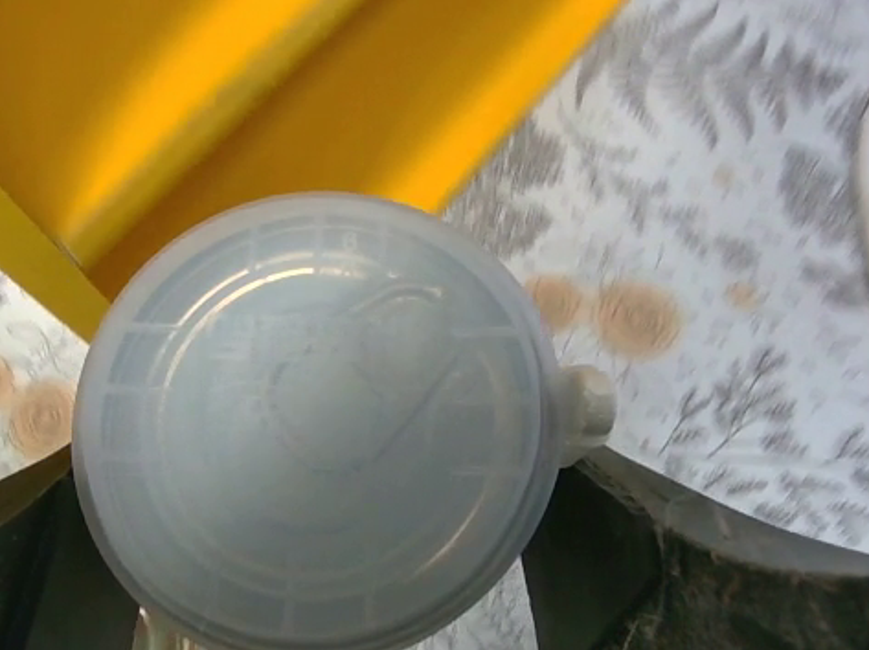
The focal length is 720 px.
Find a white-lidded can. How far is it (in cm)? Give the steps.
Location: (316, 423)
Opposite edges: (139, 605), (490, 255)
Span in pixels = √((490 − 139)² + (605 − 255)²) = 496 px
Physical span ≈ 6.5 cm
Depth = focal length × physical span / span in pixels = 720 × 6.5 / 496 = 9.4 cm
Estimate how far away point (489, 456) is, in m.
0.091
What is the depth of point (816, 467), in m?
0.306
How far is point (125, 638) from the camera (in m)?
0.121
